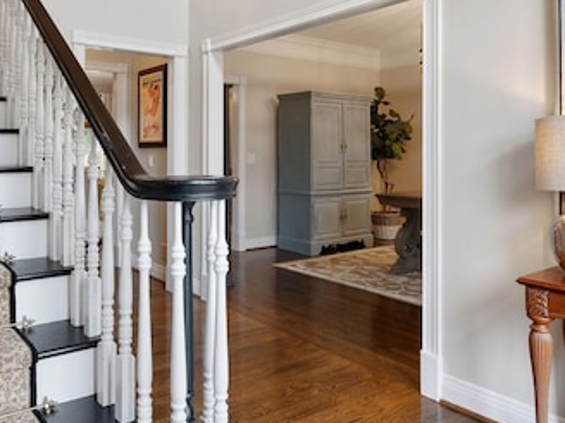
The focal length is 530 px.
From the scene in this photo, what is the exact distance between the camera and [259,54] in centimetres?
635

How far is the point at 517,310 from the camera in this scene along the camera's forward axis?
257 centimetres

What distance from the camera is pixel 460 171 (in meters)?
2.68

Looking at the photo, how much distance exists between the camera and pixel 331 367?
314cm

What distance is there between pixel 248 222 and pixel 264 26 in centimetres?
325

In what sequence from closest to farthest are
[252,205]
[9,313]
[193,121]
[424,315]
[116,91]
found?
1. [9,313]
2. [424,315]
3. [193,121]
4. [116,91]
5. [252,205]

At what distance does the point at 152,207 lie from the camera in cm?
526

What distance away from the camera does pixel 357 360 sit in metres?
3.26

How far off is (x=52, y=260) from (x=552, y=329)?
80.3 inches

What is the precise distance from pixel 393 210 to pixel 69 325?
608cm

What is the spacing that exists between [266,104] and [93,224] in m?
5.11

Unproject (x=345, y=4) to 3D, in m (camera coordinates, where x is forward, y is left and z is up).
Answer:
(3.03, -0.35, 1.19)

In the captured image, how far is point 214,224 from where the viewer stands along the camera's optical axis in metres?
1.36

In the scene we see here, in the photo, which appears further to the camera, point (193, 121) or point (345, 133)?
point (345, 133)

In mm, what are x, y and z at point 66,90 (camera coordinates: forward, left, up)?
(1756, 767, 429)

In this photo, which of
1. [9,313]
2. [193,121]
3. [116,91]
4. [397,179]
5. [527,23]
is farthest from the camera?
[397,179]

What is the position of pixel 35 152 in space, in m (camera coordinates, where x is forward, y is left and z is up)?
(2.14, 1.07, 0.25)

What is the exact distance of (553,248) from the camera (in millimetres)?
2228

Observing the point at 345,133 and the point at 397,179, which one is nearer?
the point at 345,133

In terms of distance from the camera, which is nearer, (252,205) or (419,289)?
(419,289)

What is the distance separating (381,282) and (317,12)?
2694 millimetres

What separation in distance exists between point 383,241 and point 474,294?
4644 millimetres

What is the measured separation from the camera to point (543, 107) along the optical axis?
2.38m
